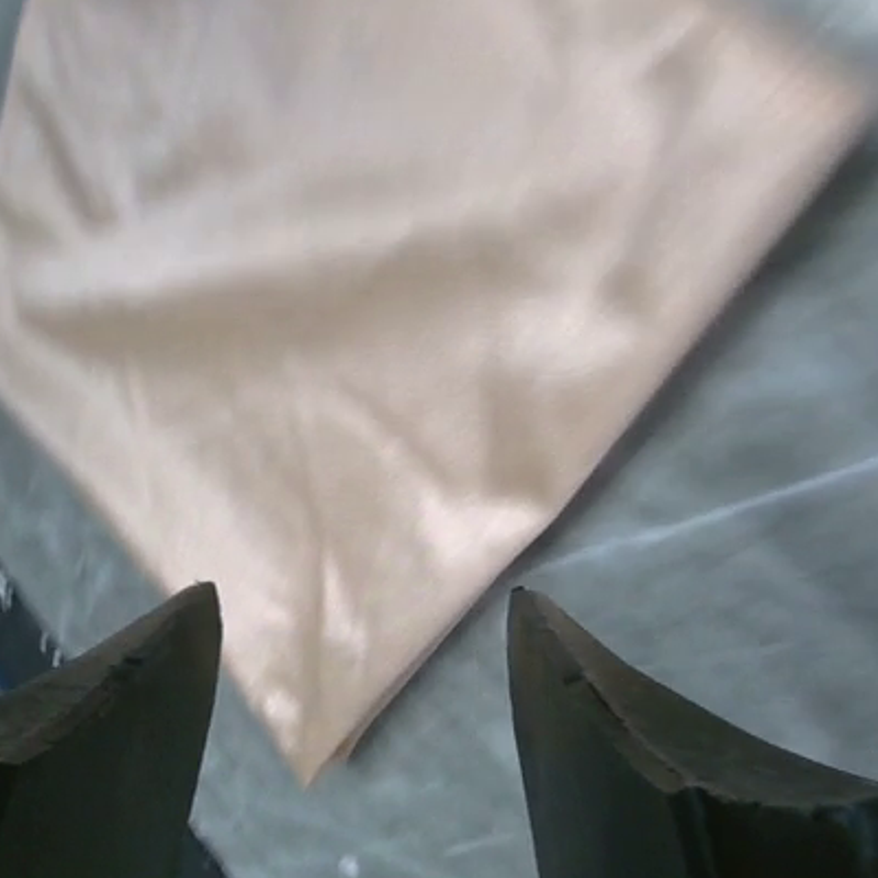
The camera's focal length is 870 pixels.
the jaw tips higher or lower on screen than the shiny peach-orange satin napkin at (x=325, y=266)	lower
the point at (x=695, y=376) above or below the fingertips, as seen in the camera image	above
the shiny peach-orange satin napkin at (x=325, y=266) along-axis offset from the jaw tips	13.3 cm
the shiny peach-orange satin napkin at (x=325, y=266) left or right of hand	left
